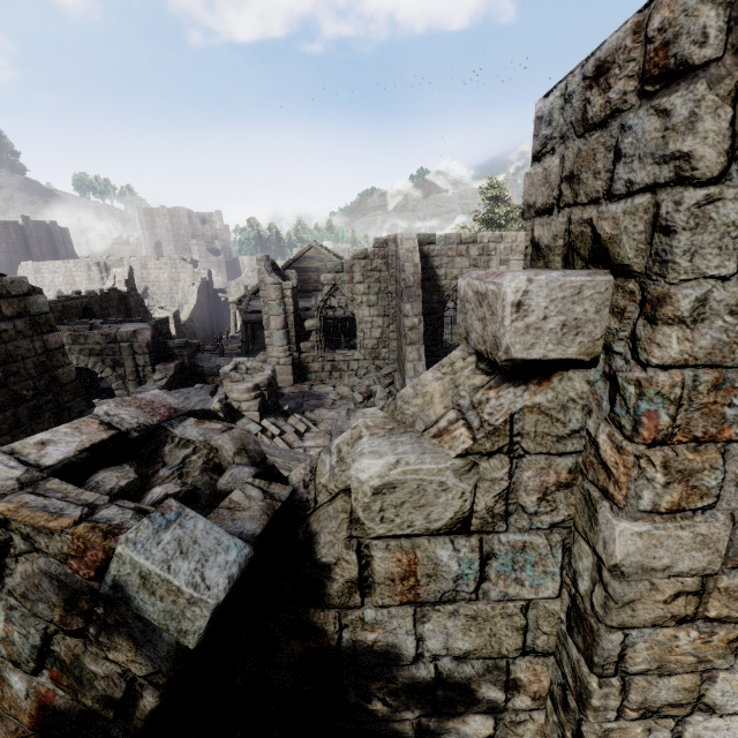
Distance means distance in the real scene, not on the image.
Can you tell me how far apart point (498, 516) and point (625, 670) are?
96 cm

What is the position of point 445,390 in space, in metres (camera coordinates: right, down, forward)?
(0.48, 0.13, 2.29)

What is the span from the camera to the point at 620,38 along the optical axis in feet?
4.98

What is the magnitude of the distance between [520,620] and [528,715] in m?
0.85

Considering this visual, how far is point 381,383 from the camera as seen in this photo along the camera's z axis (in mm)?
14500

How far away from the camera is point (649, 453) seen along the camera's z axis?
1525mm

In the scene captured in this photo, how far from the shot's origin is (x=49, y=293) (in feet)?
121

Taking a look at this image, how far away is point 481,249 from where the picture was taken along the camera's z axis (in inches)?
602

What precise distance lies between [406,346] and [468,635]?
10.9 meters

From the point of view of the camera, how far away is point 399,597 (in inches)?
84.0

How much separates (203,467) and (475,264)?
15053 millimetres

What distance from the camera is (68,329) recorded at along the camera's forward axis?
1462 cm

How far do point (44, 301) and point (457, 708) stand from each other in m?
11.7

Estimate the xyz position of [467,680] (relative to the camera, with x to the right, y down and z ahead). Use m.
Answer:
(0.63, 1.99, 2.35)

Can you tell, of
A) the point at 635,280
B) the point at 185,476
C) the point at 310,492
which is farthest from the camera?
the point at 310,492

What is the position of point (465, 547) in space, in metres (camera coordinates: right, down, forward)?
(0.54, 0.99, 2.05)

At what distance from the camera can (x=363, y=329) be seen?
52.7 ft

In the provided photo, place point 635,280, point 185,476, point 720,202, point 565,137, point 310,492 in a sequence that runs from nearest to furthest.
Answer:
point 720,202 < point 635,280 < point 565,137 < point 185,476 < point 310,492

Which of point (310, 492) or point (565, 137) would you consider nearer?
point (565, 137)

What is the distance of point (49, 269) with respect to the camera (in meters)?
36.2

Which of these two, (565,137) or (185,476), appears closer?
(565,137)

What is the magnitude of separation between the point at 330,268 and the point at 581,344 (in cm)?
1435

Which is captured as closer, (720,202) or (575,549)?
(720,202)
